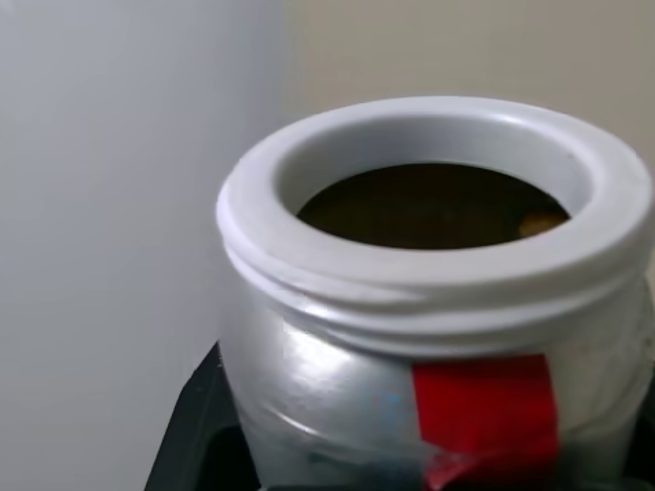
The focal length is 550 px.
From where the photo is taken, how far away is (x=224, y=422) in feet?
0.260

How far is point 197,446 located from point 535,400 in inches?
1.83

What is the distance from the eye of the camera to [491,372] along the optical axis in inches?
2.44

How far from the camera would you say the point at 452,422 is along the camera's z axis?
6.0 cm

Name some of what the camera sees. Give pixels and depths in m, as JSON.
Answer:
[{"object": "bottle", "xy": [332, 394], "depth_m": 0.064}]

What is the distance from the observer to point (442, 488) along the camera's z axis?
59 millimetres

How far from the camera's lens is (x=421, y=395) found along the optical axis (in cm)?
6.1

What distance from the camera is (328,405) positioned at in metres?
0.064

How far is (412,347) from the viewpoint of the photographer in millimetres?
62

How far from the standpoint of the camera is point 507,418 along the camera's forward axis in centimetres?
5.9

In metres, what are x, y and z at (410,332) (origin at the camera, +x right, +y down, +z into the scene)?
(0.010, 0.010, 0.060)

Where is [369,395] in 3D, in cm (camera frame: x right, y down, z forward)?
(0.5, 1.7, 6.2)
